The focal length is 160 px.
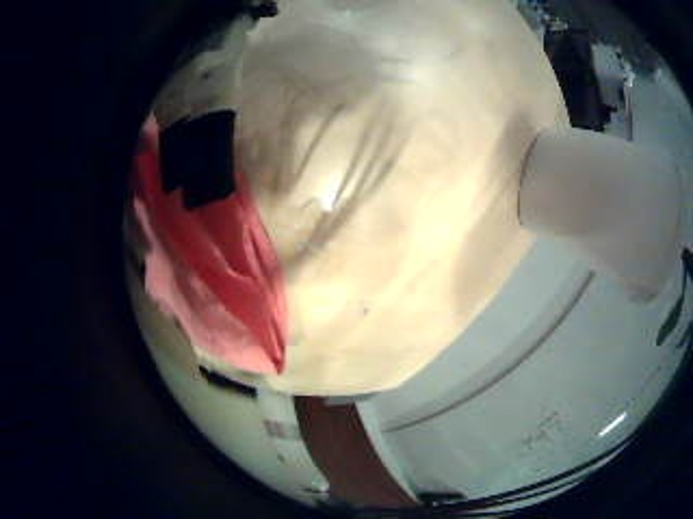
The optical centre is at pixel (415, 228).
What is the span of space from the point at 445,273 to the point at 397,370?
0.287m

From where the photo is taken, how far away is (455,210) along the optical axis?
15.1cm

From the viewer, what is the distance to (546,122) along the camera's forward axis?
0.528 feet

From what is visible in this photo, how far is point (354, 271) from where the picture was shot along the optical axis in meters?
0.130

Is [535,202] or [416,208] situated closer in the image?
[416,208]

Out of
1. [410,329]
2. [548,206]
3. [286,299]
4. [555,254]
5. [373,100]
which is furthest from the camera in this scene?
[555,254]

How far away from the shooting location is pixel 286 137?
0.070 m

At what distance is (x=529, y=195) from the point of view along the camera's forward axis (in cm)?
17.2

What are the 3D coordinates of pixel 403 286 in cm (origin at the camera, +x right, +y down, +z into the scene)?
(-1.3, 6.1, 16.5)

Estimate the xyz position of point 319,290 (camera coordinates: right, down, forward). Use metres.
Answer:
(-0.084, 0.054, 0.123)

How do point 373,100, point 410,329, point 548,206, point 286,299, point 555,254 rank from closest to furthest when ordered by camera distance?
point 373,100
point 286,299
point 548,206
point 410,329
point 555,254

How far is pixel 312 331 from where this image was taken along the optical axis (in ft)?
0.455

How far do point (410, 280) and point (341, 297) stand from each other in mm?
71

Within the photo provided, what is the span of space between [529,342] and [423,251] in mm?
743

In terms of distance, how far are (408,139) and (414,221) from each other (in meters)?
0.065

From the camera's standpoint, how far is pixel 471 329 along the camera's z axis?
0.720 meters

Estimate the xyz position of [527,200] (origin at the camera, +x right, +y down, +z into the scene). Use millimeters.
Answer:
(139, -36, 177)

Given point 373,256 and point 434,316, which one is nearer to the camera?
point 373,256

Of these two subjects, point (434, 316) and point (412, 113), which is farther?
point (434, 316)

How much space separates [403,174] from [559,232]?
0.180 m

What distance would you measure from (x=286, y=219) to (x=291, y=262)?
0.035 meters

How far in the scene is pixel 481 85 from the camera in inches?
4.14

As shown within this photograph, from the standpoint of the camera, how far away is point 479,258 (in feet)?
0.674
